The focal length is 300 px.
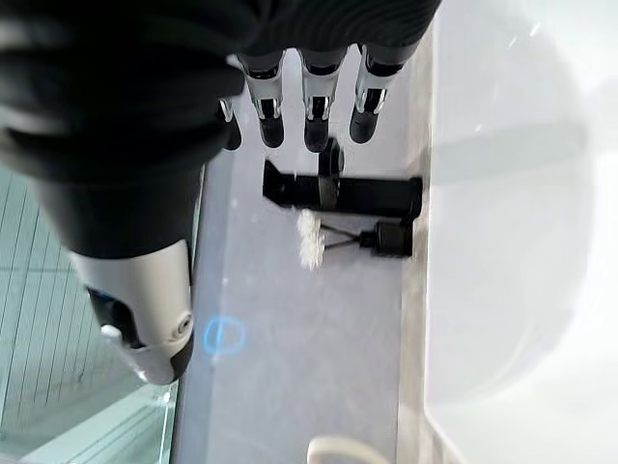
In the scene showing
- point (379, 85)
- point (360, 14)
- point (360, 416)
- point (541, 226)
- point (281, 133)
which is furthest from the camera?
point (360, 416)

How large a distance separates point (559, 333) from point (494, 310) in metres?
0.046

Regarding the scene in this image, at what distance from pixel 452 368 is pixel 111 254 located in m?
0.297

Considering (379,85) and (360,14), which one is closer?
(360,14)

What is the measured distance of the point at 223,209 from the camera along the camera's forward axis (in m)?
0.456

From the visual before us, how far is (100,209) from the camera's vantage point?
0.198ft

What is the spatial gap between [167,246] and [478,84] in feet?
1.163

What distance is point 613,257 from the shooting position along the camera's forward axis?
0.227 m

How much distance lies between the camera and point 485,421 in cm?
22.1

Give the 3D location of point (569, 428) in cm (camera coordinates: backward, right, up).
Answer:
(-17.9, 16.5, -10.9)

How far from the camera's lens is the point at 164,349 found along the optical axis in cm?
8.5

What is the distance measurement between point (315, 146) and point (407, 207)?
0.225 meters

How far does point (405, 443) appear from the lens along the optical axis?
36.5 centimetres

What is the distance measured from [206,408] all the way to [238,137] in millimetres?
394

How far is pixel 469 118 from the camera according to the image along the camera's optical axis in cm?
30.3

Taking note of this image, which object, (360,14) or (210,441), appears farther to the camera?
(210,441)

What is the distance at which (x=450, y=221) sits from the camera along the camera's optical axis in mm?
296

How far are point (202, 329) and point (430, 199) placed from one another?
0.338 meters

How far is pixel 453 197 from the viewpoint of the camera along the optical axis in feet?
0.978

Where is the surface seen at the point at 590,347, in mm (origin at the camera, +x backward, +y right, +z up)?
(-220, 218, -74)

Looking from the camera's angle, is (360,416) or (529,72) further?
(360,416)

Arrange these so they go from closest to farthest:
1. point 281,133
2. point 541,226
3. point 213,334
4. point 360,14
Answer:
1. point 360,14
2. point 281,133
3. point 541,226
4. point 213,334

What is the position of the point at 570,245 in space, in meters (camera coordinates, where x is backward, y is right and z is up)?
(-0.255, 0.233, 0.001)
